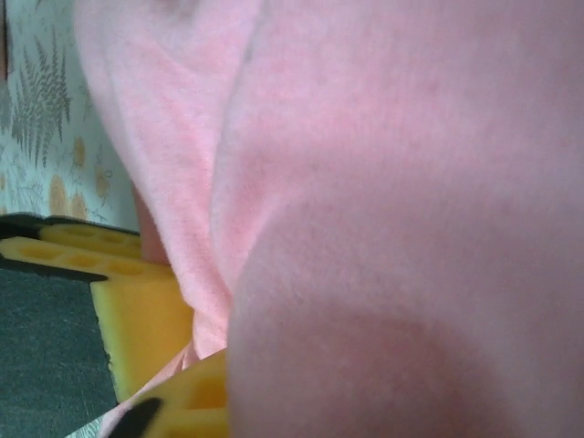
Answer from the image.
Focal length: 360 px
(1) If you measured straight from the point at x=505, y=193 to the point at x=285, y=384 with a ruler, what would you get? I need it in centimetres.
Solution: 5.3 cm.
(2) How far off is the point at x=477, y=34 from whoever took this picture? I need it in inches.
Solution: 2.7 in.
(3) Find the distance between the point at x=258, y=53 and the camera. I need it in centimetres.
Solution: 9.4 cm.
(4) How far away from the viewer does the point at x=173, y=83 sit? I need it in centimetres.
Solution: 11.7 cm.
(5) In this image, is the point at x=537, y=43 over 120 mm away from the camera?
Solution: No.
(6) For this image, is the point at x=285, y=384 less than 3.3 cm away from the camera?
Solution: No.
